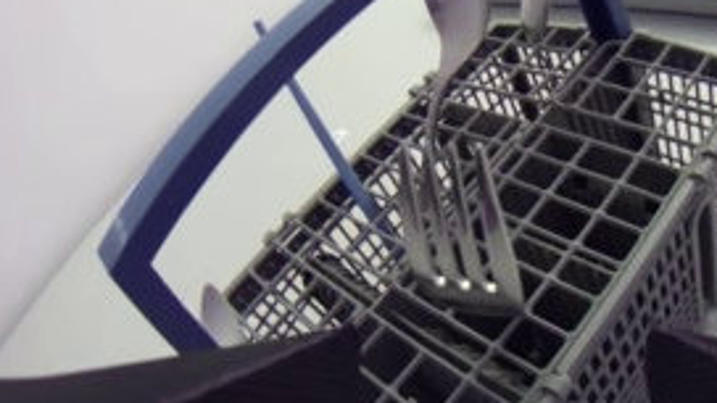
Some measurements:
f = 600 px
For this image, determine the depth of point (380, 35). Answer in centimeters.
It's about 62.5 cm away.
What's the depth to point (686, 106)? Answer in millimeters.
Point (686, 106) sits about 201 mm away.
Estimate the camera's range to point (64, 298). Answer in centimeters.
Roughly 59.2 cm from the viewpoint.
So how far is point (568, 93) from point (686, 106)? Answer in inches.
Approximately 2.0 in.
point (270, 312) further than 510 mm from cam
No.
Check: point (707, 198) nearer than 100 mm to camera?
No.
